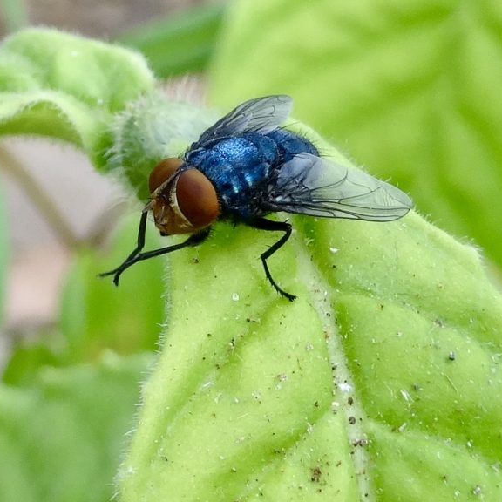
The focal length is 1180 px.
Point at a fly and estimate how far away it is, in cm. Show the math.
Location: (255, 184)
Edge pixels: (152, 194), (403, 192)
Size in pixels = √((403 − 152)² + (194 − 192)²) = 251 px
Physical size ≈ 1.1 cm
Depth = focal length × physical size ÷ size in pixels = 1180 × 1.1 ÷ 251 = 5.2 cm
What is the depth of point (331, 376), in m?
0.04
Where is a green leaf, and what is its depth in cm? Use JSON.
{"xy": [359, 376], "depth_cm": 4.1}
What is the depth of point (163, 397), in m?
0.04
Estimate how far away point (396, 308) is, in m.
0.04
